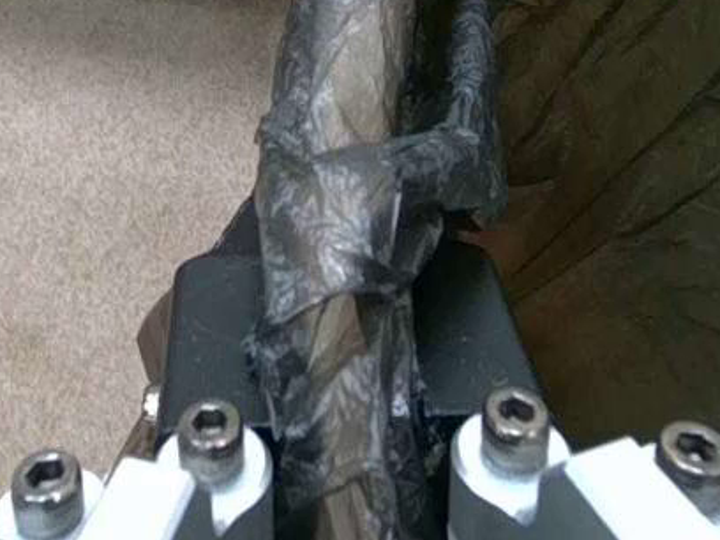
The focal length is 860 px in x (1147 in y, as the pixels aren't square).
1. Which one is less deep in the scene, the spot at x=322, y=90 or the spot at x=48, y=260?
the spot at x=322, y=90
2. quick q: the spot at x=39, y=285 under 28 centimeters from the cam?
no
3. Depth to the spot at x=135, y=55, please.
roughly 68.4 centimeters
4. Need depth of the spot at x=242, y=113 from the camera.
roughly 65.8 centimeters
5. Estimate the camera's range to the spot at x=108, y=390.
roughly 56.1 centimeters
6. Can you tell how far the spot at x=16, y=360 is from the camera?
roughly 56.8 centimeters
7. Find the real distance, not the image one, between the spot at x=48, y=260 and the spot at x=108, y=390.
roughly 9.6 centimeters
